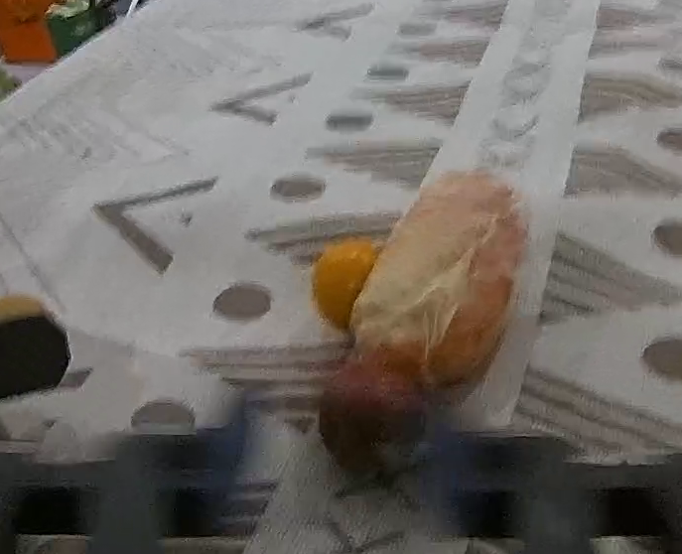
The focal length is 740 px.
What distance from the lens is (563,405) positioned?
0.172 meters

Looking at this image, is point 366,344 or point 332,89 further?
point 332,89

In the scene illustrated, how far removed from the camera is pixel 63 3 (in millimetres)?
2044

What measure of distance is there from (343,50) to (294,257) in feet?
0.489

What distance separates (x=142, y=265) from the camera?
23.6 cm

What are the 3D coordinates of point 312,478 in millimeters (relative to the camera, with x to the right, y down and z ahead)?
(-7, 47, 171)

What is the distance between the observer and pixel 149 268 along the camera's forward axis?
0.769 ft

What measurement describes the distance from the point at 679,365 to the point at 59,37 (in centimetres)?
222.9

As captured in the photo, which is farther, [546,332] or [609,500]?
[546,332]

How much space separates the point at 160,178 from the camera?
10.58 inches

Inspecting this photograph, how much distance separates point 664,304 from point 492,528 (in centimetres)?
11.7

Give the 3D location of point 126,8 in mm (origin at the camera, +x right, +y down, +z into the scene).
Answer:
(-642, -792, 2043)

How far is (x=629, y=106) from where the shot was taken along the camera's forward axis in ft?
0.824

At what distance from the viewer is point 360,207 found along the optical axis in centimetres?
23.4

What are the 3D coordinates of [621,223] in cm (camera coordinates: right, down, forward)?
(8.4, -1.5, 21.1)

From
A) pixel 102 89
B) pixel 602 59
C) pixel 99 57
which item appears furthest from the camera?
pixel 99 57

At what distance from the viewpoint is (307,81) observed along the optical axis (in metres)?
0.313

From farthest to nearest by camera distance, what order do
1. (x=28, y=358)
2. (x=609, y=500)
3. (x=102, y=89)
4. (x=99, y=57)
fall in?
(x=99, y=57) > (x=102, y=89) > (x=28, y=358) > (x=609, y=500)

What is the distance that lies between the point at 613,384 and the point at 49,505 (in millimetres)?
137

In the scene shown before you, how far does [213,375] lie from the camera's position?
0.199m

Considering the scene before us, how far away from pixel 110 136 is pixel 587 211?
202 millimetres

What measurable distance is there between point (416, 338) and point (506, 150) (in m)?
0.101
